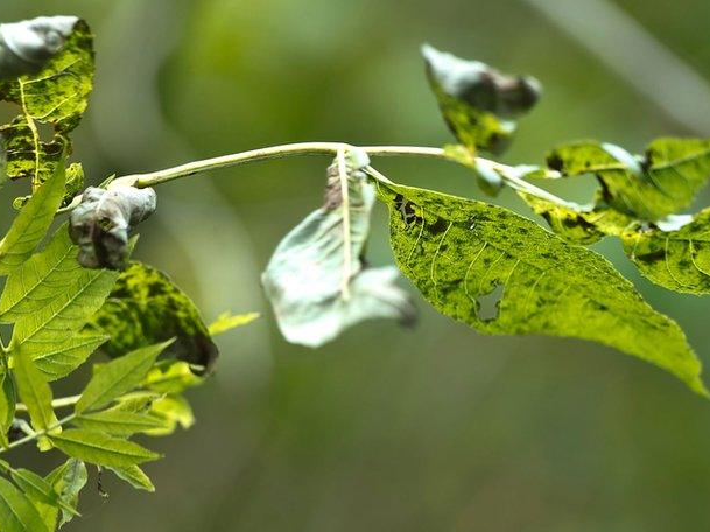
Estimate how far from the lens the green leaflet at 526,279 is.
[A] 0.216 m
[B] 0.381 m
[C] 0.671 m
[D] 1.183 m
B
